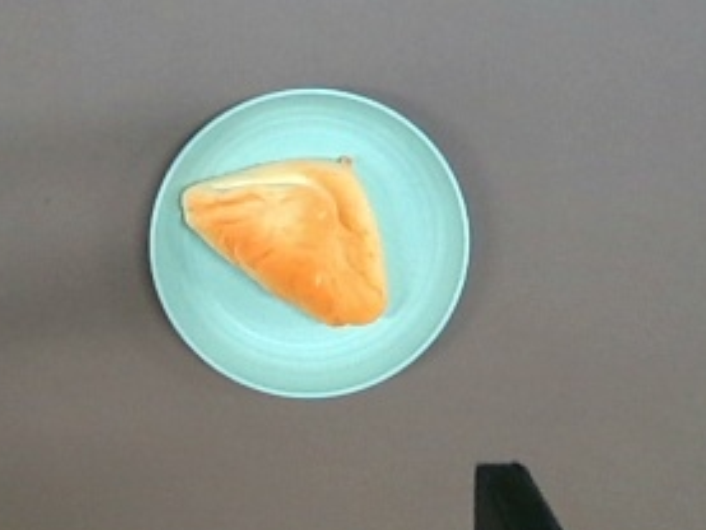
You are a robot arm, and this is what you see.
The real-world width of the plate is close to 8 inches.
The distance from the camera to the plate is 25 inches.
